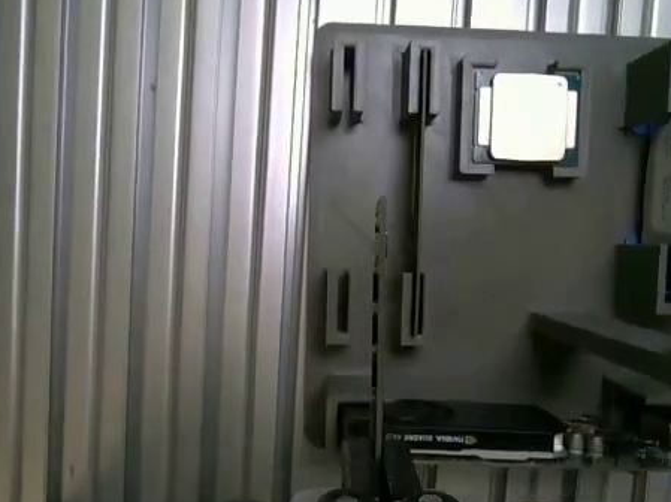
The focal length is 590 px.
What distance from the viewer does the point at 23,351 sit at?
29.6 centimetres

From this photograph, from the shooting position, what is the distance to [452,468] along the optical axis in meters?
0.314

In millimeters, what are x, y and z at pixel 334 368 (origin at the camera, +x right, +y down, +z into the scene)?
(-1, 61, 302)

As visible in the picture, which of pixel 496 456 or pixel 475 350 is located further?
pixel 475 350

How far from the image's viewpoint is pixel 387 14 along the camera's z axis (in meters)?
0.313

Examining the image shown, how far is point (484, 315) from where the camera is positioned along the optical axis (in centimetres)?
30.5

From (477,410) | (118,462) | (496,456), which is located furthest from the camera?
(118,462)

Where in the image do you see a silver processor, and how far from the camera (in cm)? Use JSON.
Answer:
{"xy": [531, 118], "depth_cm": 29.3}

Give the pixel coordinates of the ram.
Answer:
[377, 317]

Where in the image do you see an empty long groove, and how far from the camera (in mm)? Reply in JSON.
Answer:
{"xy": [353, 88], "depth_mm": 287}

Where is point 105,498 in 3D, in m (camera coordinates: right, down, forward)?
(-0.121, 0.130, 0.299)

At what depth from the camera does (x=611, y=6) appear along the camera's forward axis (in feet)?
1.052

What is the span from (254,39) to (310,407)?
7.57 inches

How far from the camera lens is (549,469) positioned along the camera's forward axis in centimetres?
31.7

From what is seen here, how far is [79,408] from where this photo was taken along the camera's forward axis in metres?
0.298

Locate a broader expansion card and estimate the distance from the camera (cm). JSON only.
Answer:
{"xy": [477, 428], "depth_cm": 23.4}

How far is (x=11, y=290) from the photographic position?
0.971ft

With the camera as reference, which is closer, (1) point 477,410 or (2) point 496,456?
(2) point 496,456

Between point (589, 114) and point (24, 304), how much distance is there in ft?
0.990

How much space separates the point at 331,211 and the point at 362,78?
0.066 meters

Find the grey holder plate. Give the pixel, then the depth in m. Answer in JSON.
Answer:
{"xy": [507, 295], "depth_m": 0.306}

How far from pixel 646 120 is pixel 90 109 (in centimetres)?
27.6
